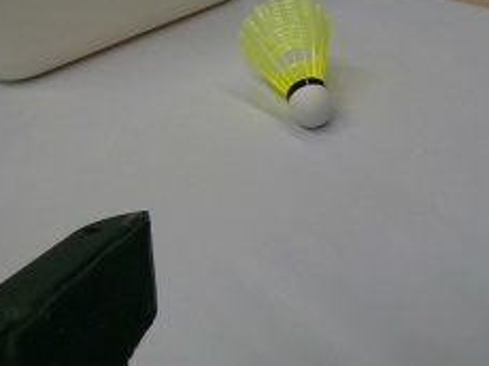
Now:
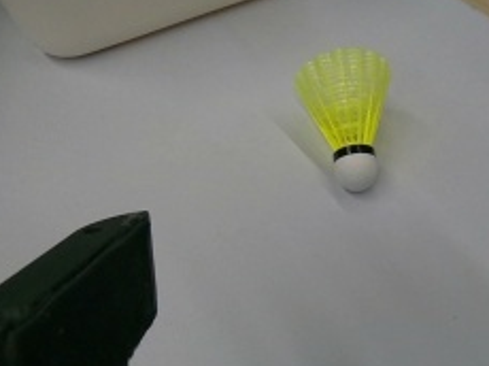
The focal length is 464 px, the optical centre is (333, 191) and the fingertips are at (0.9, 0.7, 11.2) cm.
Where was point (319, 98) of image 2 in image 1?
[263, 47]
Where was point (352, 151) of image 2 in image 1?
[302, 85]
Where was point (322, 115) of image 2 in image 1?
[268, 63]
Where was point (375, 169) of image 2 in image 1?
[328, 100]
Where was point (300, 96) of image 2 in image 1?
[246, 55]
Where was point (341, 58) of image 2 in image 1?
[276, 6]
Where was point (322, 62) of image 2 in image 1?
[259, 14]
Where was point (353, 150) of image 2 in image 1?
[303, 84]
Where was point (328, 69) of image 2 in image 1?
[266, 18]
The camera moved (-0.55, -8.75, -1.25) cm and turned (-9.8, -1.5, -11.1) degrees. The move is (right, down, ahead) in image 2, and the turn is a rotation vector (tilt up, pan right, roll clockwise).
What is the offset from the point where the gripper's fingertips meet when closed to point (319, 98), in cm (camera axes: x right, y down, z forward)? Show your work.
Match in image 1: (263, 47)
Lens distortion: small
Without the rotation = (263, 47) rotated by (9.8, 1.5, 11.1) degrees = (310, -56)
Shift in y = -56 - 98 = -154 px
Pixels from centre = -56 - 191 = -247 px
Depth = (focal length · move down - pixels from centre · move ahead) / shift = (464 · (-8.75) - (-247) · (-1.25)) / (-154) = (-4060 - 308.75) / (-154) = -4368.75 / (-154) = 28.4 cm
Right of the camera = (x - centre x) · depth / focal length = (319 - 333) · 28.4 / 464 = -0.9 cm
Down from the camera = (y - centre y) · depth / focal length = (98 - 191) · 28.4 / 464 = -5.7 cm
Offset = (right, down, depth) - fingertips = (-0.9, -5.7, 28.4) - (0.9, 0.7, 11.2) = (-1.8, -6.4, 17.2) cm
Would the fingertips close on that exact spot? no
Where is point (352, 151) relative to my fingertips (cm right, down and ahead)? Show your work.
Match in image 1: (302, 85)
Lens distortion: small
Without the rotation = (302, 85) rotated by (9.8, 1.5, 11.1) degrees = (343, -5)
Shift in y = -5 - 151 = -156 px
Pixels from centre = -5 - 191 = -196 px
Depth = (focal length · move down - pixels from centre · move ahead) / shift = (464 · (-8.75) - (-196) · (-1.25)) / (-156) = (-4060 - 245) / (-156) = -4305 / (-156) = 27.6 cm
Right of the camera = (x - centre x) · depth / focal length = (352 - 333) · 27.6 / 464 = 1.1 cm
Down from the camera = (y - centre y) · depth / focal length = (151 - 191) · 27.6 / 464 = -2.4 cm
Offset = (right, down, depth) - fingertips = (1.1, -2.4, 27.6) - (0.9, 0.7, 11.2) = (0.2, -3.1, 16.4) cm
Would the fingertips close on that exact spot? no
